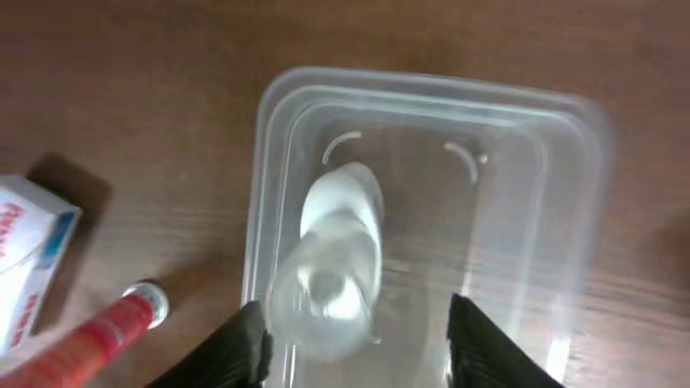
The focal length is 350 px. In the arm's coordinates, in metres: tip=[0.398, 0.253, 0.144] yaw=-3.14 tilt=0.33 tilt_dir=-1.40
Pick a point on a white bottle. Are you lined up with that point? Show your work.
White bottle: pixel (309, 302)
Where the gripper would land: (341, 317)
Error right in the image ≈ -0.009 m
Error up in the image ≈ 0.005 m
Image right, in the arm's axes = (cos(yaw), sin(yaw)) = (cos(-3.14), sin(-3.14)) = (-1.000, -0.002)
Image up, in the arm's axes = (-sin(yaw), cos(yaw)) = (0.002, -1.000)
Move = error right × image right + error up × image up = -0.009 × (-1.000, -0.002) + 0.005 × (0.002, -1.000) = (0.009, -0.005) m
Goal = tip + move = (0.398, 0.253) + (0.009, -0.005) = (0.407, 0.248) m
Length of the move = √(0.009² + (-0.005)²) = 0.010 m
Lined up (within 0.02 m)? 0.010 < 0.02, so yes
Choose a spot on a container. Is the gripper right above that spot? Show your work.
Container: pixel (487, 154)
Where the gripper would land: (341, 317)
Error right in the image ≈ 0.087 m
Error up in the image ≈ 0.047 m
Image right, in the arm's axes = (cos(yaw), sin(yaw)) = (cos(-3.14), sin(-3.14)) = (-1.000, -0.002)
Image up, in the arm's axes = (-sin(yaw), cos(yaw)) = (0.002, -1.000)
Move = error right × image right + error up × image up = 0.087 × (-1.000, -0.002) + 0.047 × (0.002, -1.000) = (-0.087, -0.047) m
Goal = tip + move = (0.398, 0.253) + (-0.087, -0.047) = (0.311, 0.206) m
Length of the move = √((-0.087)² + (-0.047)²) = 0.099 m
Lined up (within 0.02 m)? 0.099 ≥ 0.02, so no
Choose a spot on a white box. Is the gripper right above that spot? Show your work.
White box: pixel (39, 217)
Where the gripper would land: (341, 317)
Error right in the image ≈ -0.206 m
Error up in the image ≈ 0.005 m
Image right, in the arm's axes = (cos(yaw), sin(yaw)) = (cos(-3.14), sin(-3.14)) = (-1.000, -0.002)
Image up, in the arm's axes = (-sin(yaw), cos(yaw)) = (0.002, -1.000)
Move = error right × image right + error up × image up = -0.206 × (-1.000, -0.002) + 0.005 × (0.002, -1.000) = (0.206, -0.005) m
Goal = tip + move = (0.398, 0.253) + (0.206, -0.005) = (0.604, 0.248) m
Length of the move = √(0.206² + (-0.005)²) = 0.206 m
Lined up (within 0.02 m)? 0.206 ≥ 0.02, so no
